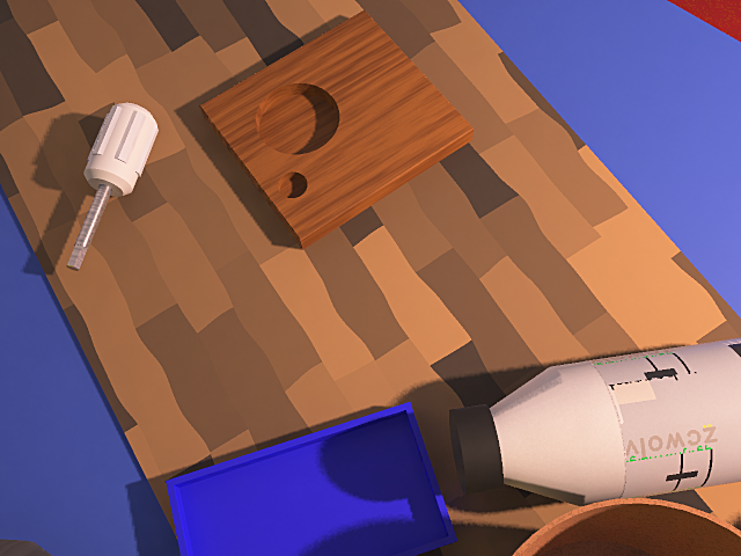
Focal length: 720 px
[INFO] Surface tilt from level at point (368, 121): 0 degrees
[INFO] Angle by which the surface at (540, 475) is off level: 54 degrees
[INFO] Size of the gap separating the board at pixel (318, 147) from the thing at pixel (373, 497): 8 centimeters
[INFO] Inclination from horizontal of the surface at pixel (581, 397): 19 degrees
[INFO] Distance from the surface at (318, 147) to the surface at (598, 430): 18 centimeters
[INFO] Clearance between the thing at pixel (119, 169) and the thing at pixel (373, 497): 10 centimeters
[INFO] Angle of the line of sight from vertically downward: 22 degrees
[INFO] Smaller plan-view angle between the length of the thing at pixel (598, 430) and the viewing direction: 86 degrees
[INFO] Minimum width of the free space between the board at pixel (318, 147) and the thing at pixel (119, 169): 2 centimeters
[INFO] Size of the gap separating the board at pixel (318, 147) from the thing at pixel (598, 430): 10 centimeters
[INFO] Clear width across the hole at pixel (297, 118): 4 centimeters
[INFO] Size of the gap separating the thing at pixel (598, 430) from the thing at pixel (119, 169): 17 centimeters
